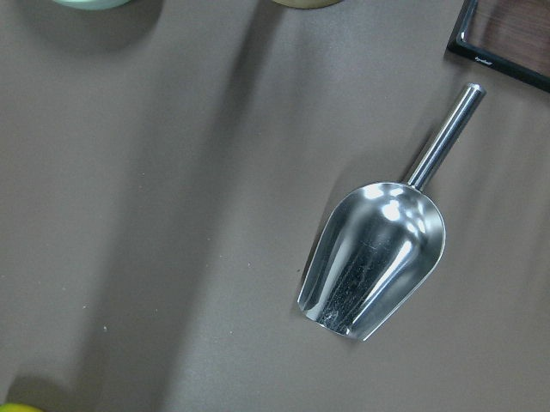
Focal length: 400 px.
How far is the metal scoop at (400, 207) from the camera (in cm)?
32.8
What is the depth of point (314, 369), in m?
0.367
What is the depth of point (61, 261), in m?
0.357
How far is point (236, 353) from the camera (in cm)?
36.4
